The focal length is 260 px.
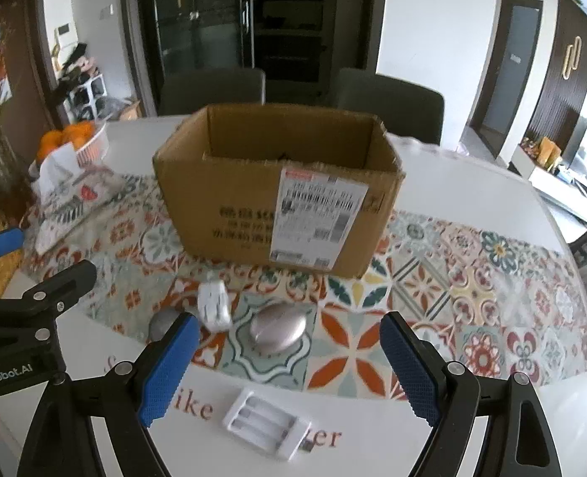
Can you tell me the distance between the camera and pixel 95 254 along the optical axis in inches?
12.94

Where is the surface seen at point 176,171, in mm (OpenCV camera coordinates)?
(-110, -64, 220)

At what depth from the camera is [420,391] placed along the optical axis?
7.0 cm

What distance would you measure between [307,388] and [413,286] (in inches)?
7.49

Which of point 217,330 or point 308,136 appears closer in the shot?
point 217,330

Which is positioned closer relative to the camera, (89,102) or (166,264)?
(166,264)

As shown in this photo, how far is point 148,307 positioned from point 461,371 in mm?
326

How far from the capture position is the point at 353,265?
0.293 meters

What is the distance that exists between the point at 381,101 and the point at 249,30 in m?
1.039

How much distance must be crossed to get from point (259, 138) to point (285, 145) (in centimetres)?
3.8

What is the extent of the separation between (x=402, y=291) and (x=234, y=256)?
0.720 ft

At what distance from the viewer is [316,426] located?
0.678 ft

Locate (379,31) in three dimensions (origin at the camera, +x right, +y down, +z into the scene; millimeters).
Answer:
(441, -1057, 949)

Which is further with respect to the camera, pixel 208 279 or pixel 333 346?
pixel 208 279

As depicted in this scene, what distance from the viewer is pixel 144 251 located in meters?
0.338

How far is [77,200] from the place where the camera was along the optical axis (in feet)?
1.139

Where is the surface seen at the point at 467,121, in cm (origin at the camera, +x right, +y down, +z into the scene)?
(245.6, -165.7, 275.8)

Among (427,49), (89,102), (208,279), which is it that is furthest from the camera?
(89,102)

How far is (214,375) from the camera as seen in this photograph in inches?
9.32

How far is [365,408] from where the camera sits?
21.8 centimetres

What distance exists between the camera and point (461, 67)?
959 millimetres

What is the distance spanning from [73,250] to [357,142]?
0.494 meters

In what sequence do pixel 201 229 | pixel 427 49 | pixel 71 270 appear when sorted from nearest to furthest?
pixel 71 270 < pixel 201 229 < pixel 427 49
